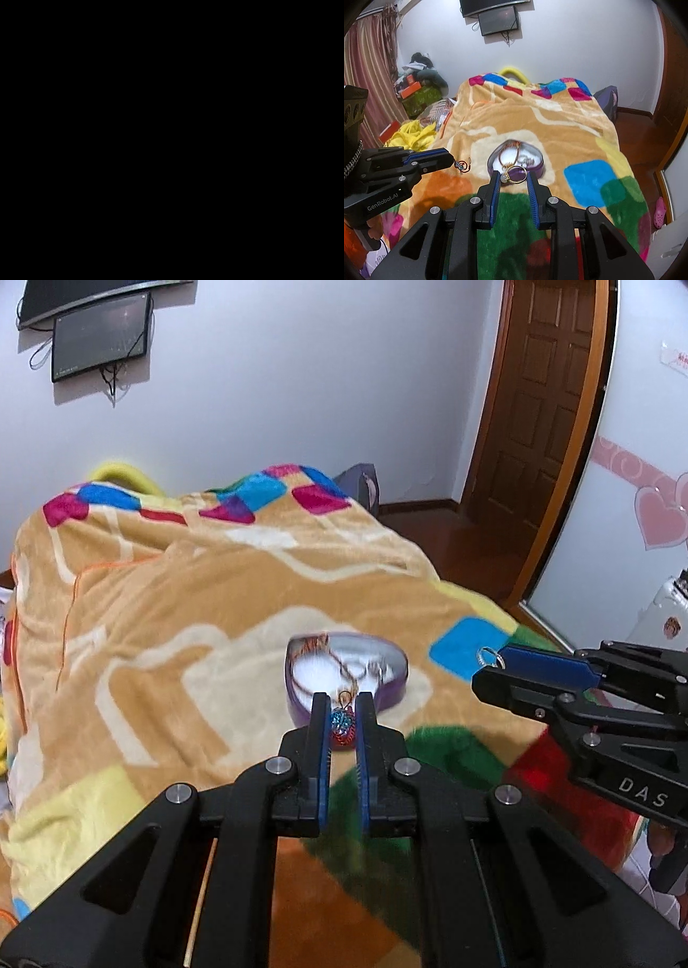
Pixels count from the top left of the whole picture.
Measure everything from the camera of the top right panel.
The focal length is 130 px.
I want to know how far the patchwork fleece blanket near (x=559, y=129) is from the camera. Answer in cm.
approx. 31.9 cm
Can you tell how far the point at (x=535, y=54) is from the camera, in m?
approx. 1.158 m
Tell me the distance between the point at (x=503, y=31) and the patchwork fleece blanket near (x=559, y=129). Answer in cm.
approx. 131.1 cm
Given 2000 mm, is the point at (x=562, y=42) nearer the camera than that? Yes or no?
yes
